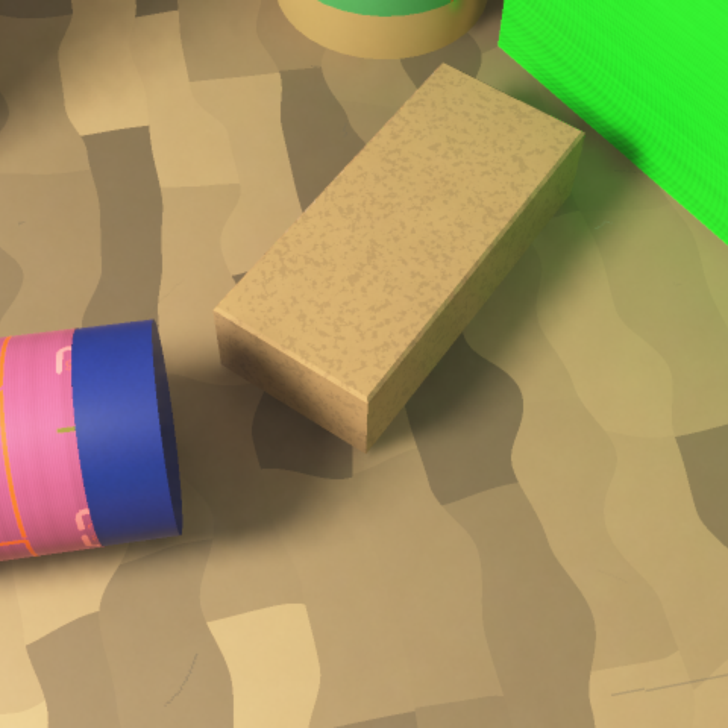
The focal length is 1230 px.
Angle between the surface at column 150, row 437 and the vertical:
55°
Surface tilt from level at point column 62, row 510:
66°
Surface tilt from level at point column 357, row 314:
0°
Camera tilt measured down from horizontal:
58°
